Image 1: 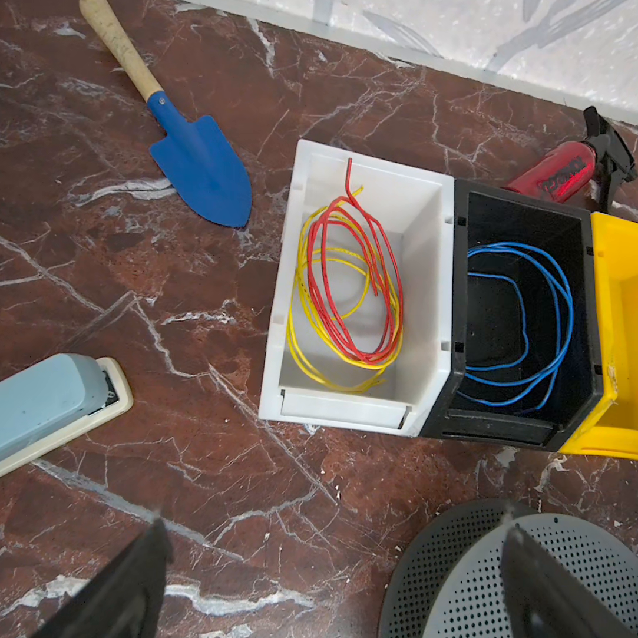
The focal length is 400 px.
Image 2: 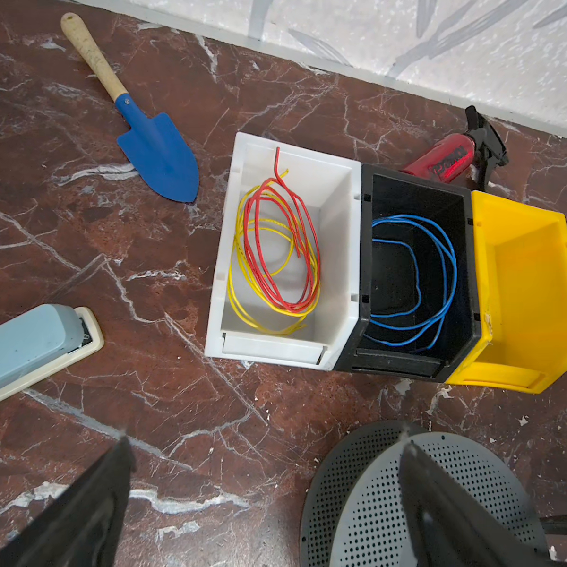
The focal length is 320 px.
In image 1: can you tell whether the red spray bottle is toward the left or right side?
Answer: Right
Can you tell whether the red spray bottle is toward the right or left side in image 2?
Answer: Right
